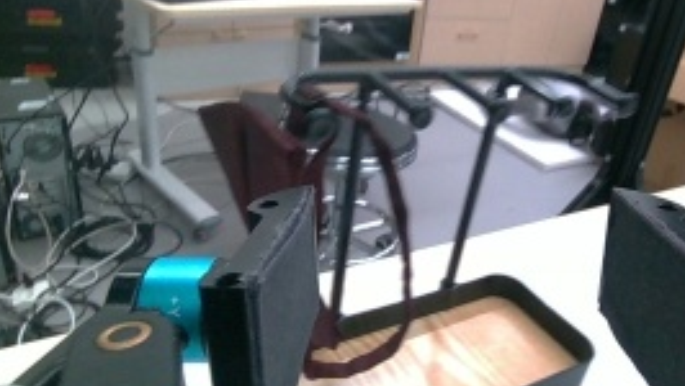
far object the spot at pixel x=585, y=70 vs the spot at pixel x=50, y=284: spot at pixel x=585, y=70
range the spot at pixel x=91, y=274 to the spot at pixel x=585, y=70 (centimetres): 324
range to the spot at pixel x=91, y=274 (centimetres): 147
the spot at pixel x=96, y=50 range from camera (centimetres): 257
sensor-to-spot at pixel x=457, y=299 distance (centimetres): 40
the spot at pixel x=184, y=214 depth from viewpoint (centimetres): 171
